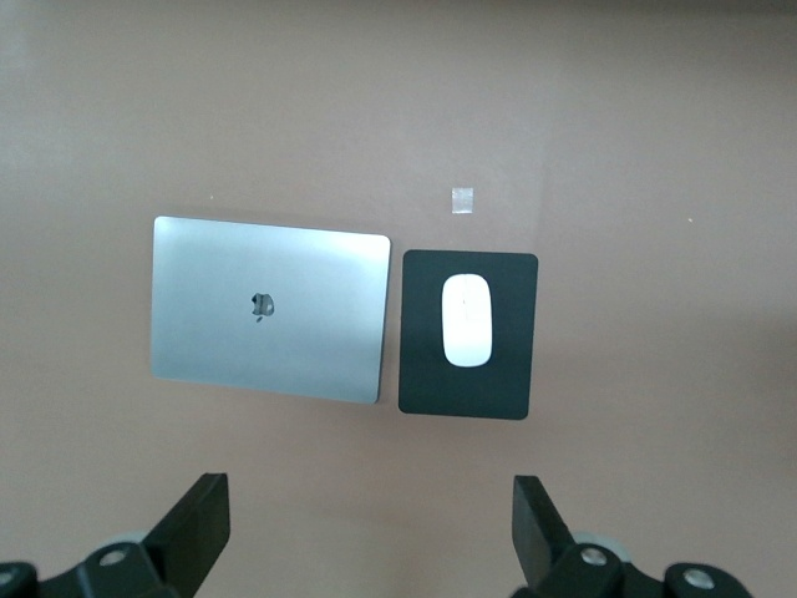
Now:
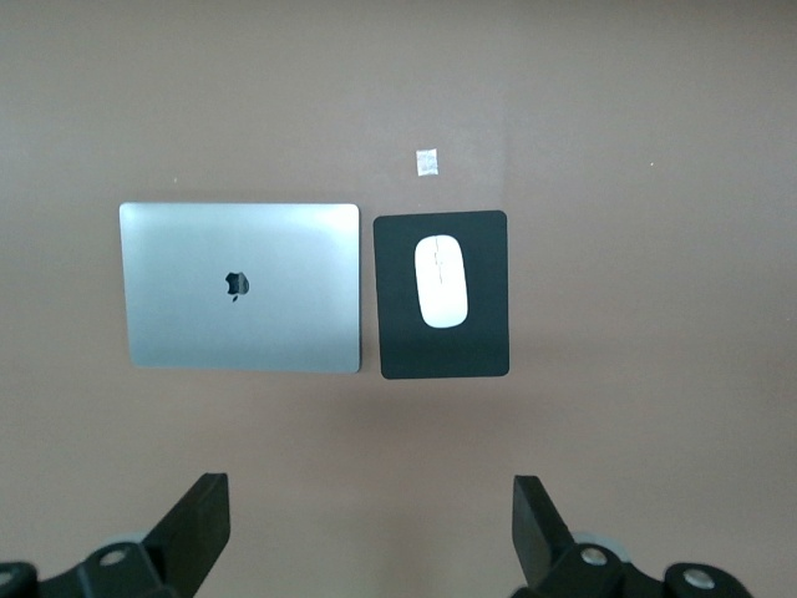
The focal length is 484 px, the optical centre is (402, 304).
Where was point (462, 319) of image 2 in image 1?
[485, 360]
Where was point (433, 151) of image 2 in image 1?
[470, 190]
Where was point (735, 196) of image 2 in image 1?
[773, 259]
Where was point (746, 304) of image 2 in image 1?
[778, 369]
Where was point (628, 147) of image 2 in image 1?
[667, 201]
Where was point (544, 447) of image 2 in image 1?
[558, 496]
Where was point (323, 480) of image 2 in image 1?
[330, 508]
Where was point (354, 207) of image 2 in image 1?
[386, 238]
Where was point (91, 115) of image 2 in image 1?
[136, 128]
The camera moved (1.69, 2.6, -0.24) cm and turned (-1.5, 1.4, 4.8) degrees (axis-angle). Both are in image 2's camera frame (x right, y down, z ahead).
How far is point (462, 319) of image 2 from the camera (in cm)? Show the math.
In image 1: (485, 360)
Lens distortion: small
Corrected for the turn = (485, 360) rotated by (1.5, -1.4, -4.8) degrees = (477, 340)
Parallax in y = 340 - 319 = 21 px
Pixels from centre = 340 - 304 = 36 px
Depth = (focal length * move down - pixels from centre * move ahead) / parallax = (484 * 2.6 - 36 * (-0.24)) / 21 = (1258.4 - (-8.64)) / 21 = 1267.04 / 21 = 60.3 cm
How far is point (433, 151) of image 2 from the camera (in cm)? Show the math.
In image 1: (470, 190)
Lens distortion: small
Corrected for the turn = (470, 190) rotated by (1.5, -1.4, -4.8) degrees = (448, 172)
Parallax in y = 172 - 151 = 21 px
Pixels from centre = 172 - 304 = -132 px
Depth = (focal length * move down - pixels from centre * move ahead) / parallax = (484 * 2.6 - (-132) * (-0.24)) / 21 = (1258.4 - 31.68) / 21 = 1226.72 / 21 = 58.4 cm
